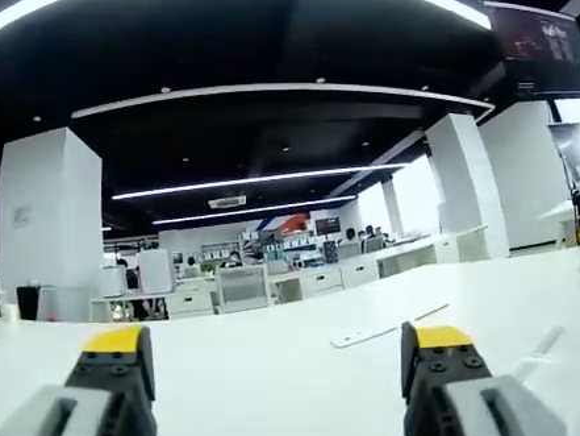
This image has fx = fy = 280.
Query: depth of the spot at pixel [174, 171]
1) 7.0 ft
2) 13.9 ft
Result: 2) 13.9 ft
Query: Please report how much more distance separates the camera from the spot at pixel [401, 19] than from the spot at pixel [332, 303].
1) 1.7 ft
2) 3.7 ft
Result: 2) 3.7 ft
Query: How far does the spot at pixel [145, 95] sit from the spot at pixel [401, 19]?
1) 4.9 ft
2) 8.8 ft
Result: 2) 8.8 ft
Query: Is the spot at pixel [229, 99] or is the spot at pixel [201, 57] the farther one from the camera?
1) the spot at pixel [201, 57]
2) the spot at pixel [229, 99]
Result: 2) the spot at pixel [229, 99]
Query: How far apart are the spot at pixel [174, 171] and the spot at pixel [229, 99] in real space, point to point?
1) 6.3 ft
2) 3.2 ft
Result: 1) 6.3 ft
